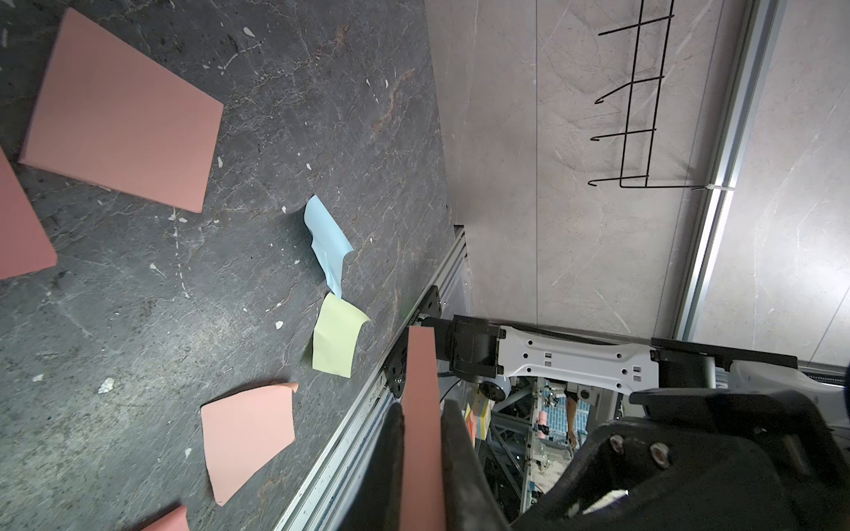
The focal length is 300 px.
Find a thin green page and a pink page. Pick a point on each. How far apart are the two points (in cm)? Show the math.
Thin green page: pixel (341, 321), depth: about 33.8 cm
Pink page: pixel (122, 131), depth: about 16.7 cm
Offset across the image: about 15.6 cm
Depth offset = 33.8 - 16.7 = 17.1 cm
Straight-line distance = sqrt(offset across the image^2 + depth offset^2) = sqrt(15.6^2 + 17.1^2) = 23.1 cm
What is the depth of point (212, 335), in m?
0.216
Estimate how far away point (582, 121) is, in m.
0.552
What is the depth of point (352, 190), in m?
0.351
